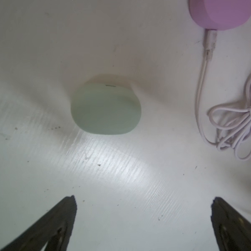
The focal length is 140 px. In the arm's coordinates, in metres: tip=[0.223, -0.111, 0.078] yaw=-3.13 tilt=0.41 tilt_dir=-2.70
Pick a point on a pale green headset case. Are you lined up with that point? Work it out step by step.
Pale green headset case: pixel (105, 106)
Going straight down, the gripper lands at: (120, 155)
Gap right in the image ≈ -0.015 m
Gap up in the image ≈ 0.057 m
Image right, in the arm's axes = (cos(yaw), sin(yaw)) = (cos(-3.13), sin(-3.13)) = (-1.000, -0.012)
Image up, in the arm's axes = (-sin(yaw), cos(yaw)) = (0.012, -1.000)
Move = gap right × image right + gap up × image up = -0.015 × (-1.000, -0.012) + 0.057 × (0.012, -1.000) = (0.016, -0.057) m
Target = tip + move = (0.223, -0.111) + (0.016, -0.057) = (0.239, -0.168) m
Length of the move = √(0.016² + (-0.057)²) = 0.059 m
Lined up (within 0.02 m)? 0.059 ≥ 0.02, so no
